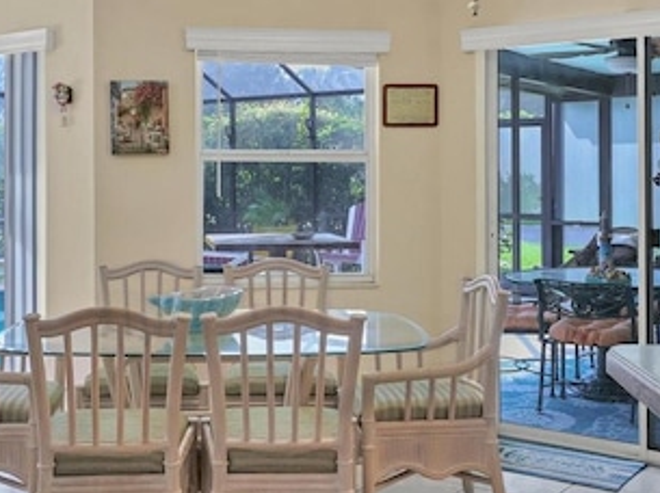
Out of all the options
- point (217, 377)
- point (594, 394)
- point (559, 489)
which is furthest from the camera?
point (594, 394)

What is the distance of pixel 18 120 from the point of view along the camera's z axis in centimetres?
528

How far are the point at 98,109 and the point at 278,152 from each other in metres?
0.99

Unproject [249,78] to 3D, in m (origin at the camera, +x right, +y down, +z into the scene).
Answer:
(-0.44, -0.91, 4.93)

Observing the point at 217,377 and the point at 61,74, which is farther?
the point at 61,74

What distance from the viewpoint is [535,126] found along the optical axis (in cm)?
472

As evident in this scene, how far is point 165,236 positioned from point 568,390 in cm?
221

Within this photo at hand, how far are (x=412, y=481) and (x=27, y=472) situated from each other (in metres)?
1.69

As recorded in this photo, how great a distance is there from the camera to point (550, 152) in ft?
15.4

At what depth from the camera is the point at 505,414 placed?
490cm

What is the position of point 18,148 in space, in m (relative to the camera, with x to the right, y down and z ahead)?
(-1.85, -0.58, 5.29)

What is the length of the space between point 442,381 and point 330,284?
1.46 m

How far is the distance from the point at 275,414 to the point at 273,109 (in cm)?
235

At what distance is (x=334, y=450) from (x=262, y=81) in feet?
8.62

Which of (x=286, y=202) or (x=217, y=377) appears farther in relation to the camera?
(x=286, y=202)

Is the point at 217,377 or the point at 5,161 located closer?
the point at 217,377

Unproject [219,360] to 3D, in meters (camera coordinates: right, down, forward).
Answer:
(-0.32, 0.33, 2.67)

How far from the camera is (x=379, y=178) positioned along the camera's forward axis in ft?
16.3

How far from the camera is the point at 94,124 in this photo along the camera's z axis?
4.75 m

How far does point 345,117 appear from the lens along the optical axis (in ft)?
16.4

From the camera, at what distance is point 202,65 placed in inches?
190

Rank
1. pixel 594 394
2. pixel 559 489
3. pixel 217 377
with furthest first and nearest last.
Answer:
1. pixel 594 394
2. pixel 559 489
3. pixel 217 377

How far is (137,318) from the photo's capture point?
2606mm
